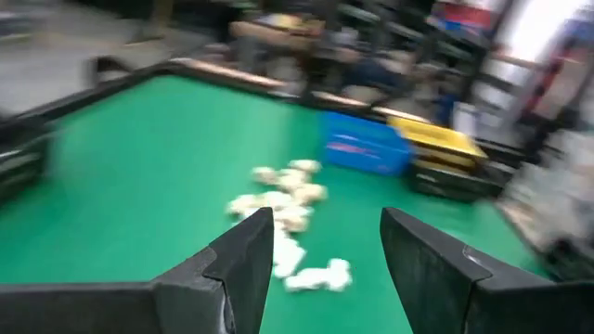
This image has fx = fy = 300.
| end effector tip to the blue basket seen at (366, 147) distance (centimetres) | 40.3 |
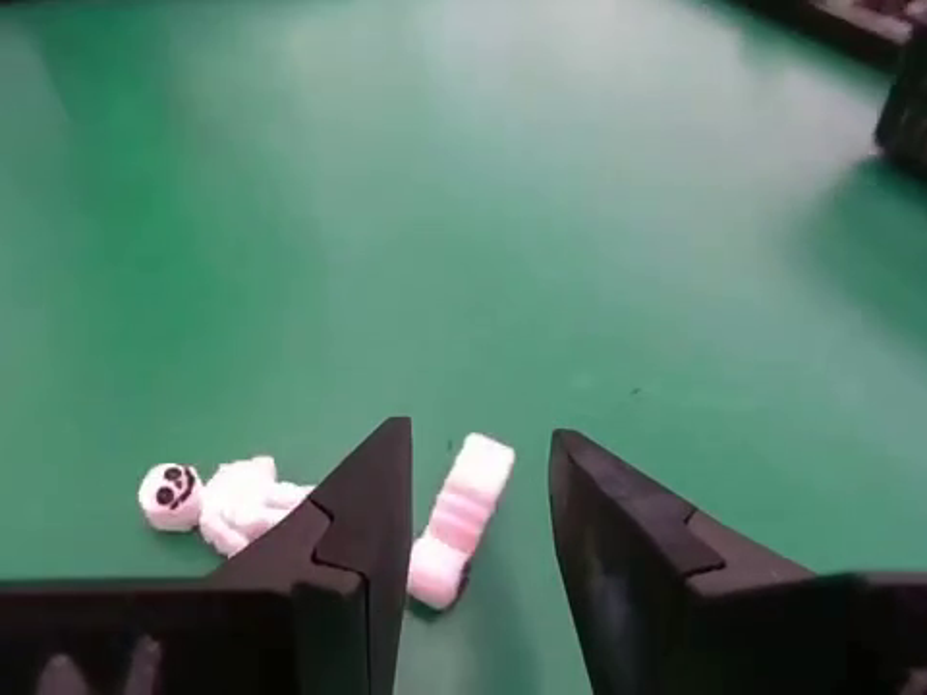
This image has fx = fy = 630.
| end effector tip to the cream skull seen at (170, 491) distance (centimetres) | 6.2 |
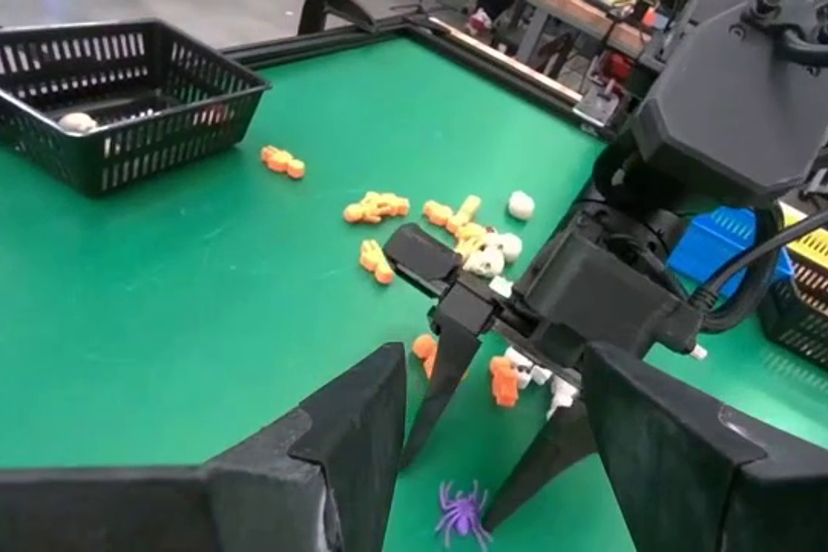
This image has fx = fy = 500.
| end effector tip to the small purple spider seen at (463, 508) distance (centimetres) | 14.6 |
